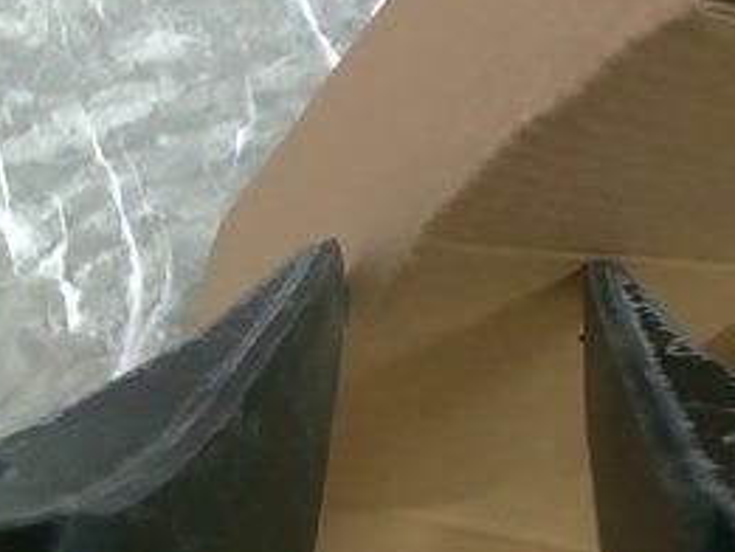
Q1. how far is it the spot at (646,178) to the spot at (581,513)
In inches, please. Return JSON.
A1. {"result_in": 6.3}

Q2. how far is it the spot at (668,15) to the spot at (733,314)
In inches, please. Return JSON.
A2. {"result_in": 3.0}

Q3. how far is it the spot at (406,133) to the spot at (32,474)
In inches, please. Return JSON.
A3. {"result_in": 3.2}

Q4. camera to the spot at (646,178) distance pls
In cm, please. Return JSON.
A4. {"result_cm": 12.2}

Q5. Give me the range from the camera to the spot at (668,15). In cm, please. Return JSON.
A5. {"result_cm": 9.3}

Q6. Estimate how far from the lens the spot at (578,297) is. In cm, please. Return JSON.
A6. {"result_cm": 15.2}

